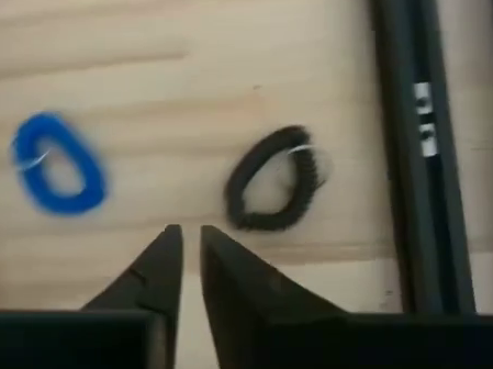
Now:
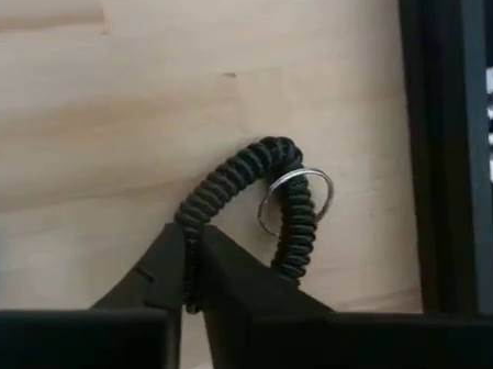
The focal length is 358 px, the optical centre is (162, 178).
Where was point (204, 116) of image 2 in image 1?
[241, 110]
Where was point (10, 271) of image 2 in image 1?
[126, 189]
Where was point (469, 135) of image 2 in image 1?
[405, 127]
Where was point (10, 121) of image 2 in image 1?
[136, 108]
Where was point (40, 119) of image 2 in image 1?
[151, 107]
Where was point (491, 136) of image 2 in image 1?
[423, 126]
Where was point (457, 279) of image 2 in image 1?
[408, 223]
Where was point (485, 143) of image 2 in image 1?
[417, 131]
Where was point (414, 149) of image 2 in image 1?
[380, 137]
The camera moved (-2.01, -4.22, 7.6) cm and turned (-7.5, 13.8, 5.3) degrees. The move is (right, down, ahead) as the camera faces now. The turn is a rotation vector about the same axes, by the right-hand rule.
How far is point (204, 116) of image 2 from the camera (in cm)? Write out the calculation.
In image 1: (241, 110)
Lens distortion: small
Corrected for the turn = (241, 110) rotated by (7.5, -13.8, -5.3) degrees = (146, 59)
Parallax in x = 146 − 204 = -58 px
Pixels from centre = 146 − 162 = -16 px
Depth = (focal length × move right − pixels from centre × move ahead) ÷ parallax = (358 × (-2.01) − (-16) × 7.6) ÷ (-58) = (-719.58 − (-121.6)) ÷ (-58) = -597.98 ÷ (-58) = 10.3 cm
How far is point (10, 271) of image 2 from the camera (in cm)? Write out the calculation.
In image 1: (126, 189)
Lens distortion: small
Corrected for the turn = (126, 189) rotated by (7.5, -13.8, -5.3) degrees = (34, 149)
Parallax in y = 149 − 271 = -122 px
Pixels from centre = 149 − 178 = -29 px
Depth = (focal length × move down − pixels from centre × move ahead) ÷ parallax = (358 × (-4.22) − (-29) × 7.6) ÷ (-122) = (-1510.76 − (-220.4)) ÷ (-122) = -1290.36 ÷ (-122) = 10.6 cm
